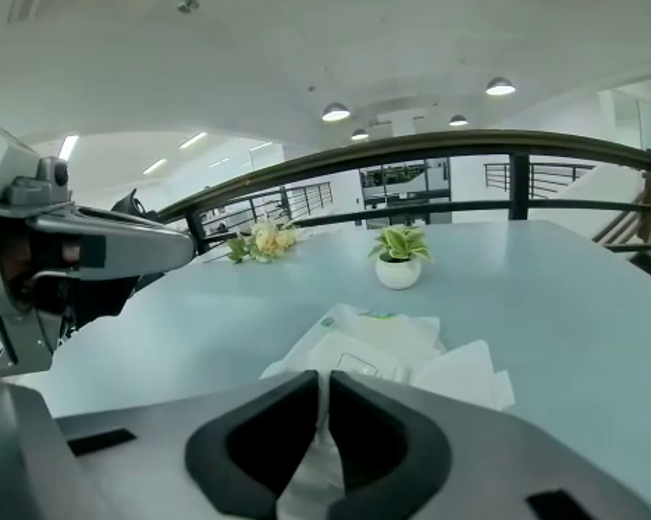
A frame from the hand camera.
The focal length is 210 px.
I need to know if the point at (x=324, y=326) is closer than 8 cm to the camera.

No

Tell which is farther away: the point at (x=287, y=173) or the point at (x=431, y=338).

point at (x=287, y=173)

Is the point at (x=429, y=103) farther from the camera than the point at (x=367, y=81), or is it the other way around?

point at (x=429, y=103)

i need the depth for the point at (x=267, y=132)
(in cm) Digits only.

411.0

